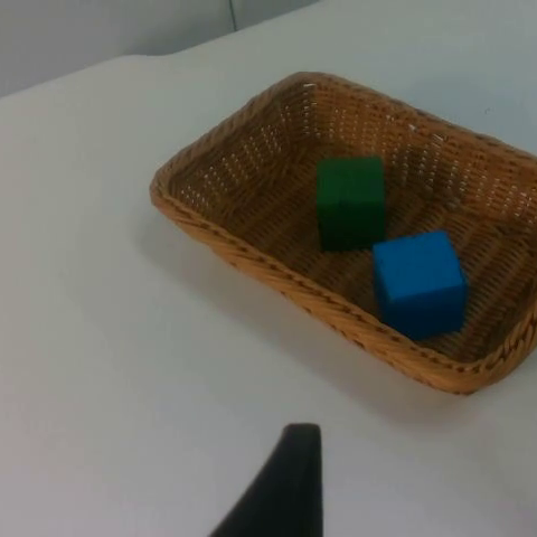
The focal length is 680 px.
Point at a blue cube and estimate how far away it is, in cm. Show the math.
Location: (420, 280)
Opposite edges: (410, 237), (431, 336)
Size in the image = √((431 - 410)² + (336 - 237)²) = 101 px
True size ≈ 6.7 cm
Depth = focal length × true size / size in the image = 680 × 6.7 / 101 = 45.1 cm
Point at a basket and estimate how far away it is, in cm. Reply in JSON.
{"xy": [529, 224], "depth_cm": 50.8}
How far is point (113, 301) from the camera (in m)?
0.514
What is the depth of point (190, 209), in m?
0.478
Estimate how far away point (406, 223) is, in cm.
53.6
